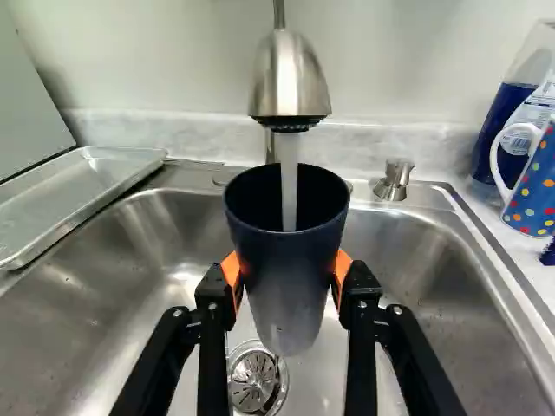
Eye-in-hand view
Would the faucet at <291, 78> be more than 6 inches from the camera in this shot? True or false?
false
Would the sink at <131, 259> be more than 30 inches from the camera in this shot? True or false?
false
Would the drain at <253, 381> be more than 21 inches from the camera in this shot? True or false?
false
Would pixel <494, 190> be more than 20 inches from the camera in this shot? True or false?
false
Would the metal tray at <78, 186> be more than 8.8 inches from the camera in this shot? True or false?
true
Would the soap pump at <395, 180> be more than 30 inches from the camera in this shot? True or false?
false
